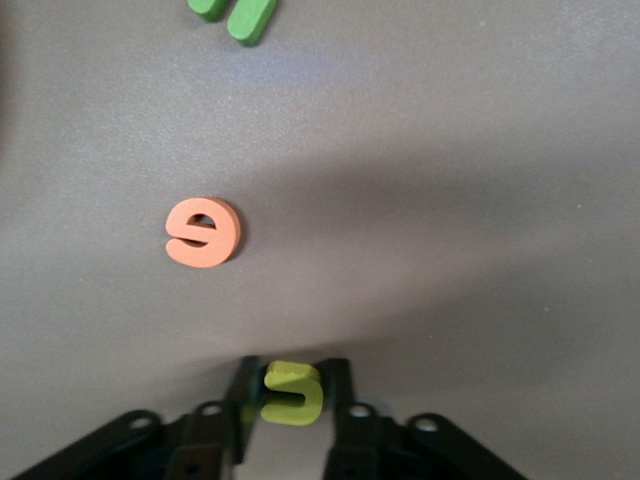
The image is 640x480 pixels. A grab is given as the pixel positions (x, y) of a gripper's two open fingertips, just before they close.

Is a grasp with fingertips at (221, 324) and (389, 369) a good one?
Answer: No

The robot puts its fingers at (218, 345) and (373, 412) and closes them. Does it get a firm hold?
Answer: Yes

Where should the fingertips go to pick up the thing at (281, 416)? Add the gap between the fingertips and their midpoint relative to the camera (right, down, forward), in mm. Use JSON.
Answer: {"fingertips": [[234, 385], [348, 393]], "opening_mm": 47, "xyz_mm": [-13, 60, 157]}

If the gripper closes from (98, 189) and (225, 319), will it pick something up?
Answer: No

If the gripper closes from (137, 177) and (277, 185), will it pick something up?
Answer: No

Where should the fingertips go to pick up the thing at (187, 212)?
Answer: [[144, 230], [270, 233]]

